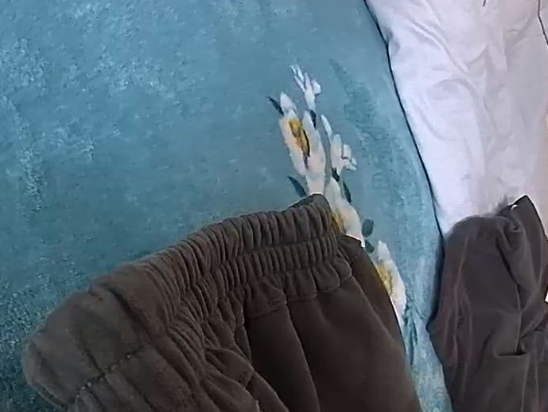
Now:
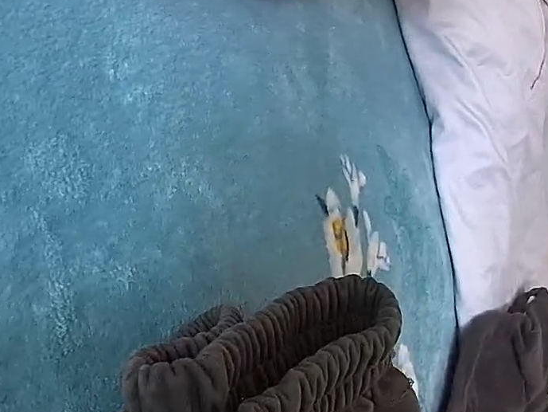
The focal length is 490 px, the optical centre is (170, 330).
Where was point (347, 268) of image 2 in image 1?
[310, 163]
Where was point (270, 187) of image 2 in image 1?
[220, 86]
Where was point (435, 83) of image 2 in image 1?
[385, 6]
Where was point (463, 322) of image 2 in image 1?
[445, 230]
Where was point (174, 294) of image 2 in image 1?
[135, 166]
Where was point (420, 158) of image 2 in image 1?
[378, 74]
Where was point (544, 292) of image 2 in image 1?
[526, 200]
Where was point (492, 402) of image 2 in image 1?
[486, 306]
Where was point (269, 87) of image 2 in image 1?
[211, 5]
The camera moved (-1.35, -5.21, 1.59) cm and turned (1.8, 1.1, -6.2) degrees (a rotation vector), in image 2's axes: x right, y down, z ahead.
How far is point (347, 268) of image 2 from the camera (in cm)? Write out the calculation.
Same point in image 1: (310, 163)
Lens distortion: too large to triangulate
Estimated depth ≈ 29.1 cm
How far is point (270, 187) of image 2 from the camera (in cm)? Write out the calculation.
Same point in image 1: (220, 86)
Lens distortion: too large to triangulate
Estimated depth ≈ 23.4 cm
